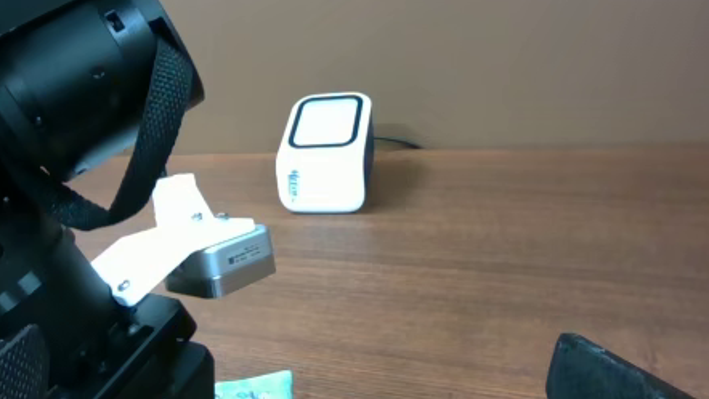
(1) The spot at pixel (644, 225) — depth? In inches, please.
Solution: 17.9
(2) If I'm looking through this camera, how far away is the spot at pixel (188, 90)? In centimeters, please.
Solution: 16.2
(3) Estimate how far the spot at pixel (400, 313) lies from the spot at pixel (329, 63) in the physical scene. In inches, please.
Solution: 13.3
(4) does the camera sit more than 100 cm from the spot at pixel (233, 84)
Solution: No.
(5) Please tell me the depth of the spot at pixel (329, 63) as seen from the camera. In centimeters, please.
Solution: 61.3
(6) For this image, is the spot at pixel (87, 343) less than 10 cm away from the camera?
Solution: No.
